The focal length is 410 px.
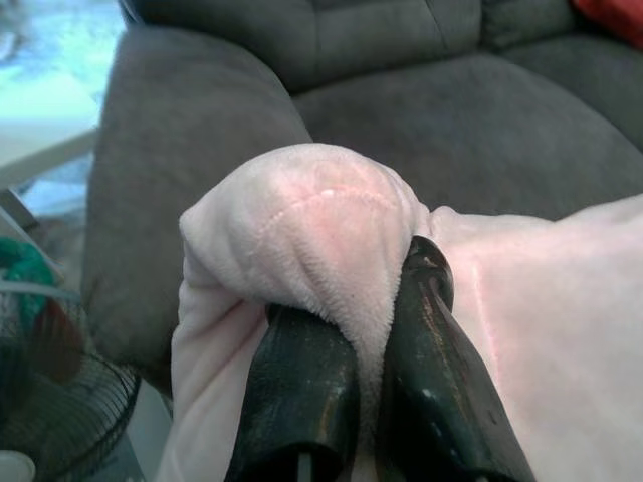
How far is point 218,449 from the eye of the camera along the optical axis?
0.356ft

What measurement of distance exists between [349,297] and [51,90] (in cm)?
120.0

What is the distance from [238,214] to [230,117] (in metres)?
0.434

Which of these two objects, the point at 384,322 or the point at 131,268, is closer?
the point at 384,322

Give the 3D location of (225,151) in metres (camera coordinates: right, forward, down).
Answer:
(-0.103, 0.417, -0.087)

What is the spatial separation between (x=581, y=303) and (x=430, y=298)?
0.217 feet

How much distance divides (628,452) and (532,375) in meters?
0.022

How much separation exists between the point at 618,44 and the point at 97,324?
3.382ft

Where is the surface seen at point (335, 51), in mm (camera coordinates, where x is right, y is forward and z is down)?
(19, 773, -351)

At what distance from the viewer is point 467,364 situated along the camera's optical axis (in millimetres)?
57

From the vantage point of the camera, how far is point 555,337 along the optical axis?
99 millimetres

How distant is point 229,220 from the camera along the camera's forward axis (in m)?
0.069

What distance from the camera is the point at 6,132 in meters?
0.878

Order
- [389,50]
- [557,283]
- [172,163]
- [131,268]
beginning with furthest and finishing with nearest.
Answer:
[389,50] > [172,163] > [131,268] > [557,283]

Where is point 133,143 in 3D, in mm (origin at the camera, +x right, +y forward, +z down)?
(-204, 427, -98)

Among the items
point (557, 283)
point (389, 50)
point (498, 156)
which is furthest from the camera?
point (389, 50)

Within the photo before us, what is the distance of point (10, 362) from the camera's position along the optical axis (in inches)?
17.45

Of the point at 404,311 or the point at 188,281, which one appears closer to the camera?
the point at 404,311

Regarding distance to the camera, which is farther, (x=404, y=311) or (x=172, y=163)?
(x=172, y=163)

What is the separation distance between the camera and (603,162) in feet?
1.886

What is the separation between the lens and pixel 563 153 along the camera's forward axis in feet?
1.891

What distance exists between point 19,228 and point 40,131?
22.8 cm

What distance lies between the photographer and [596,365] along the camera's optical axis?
95 millimetres
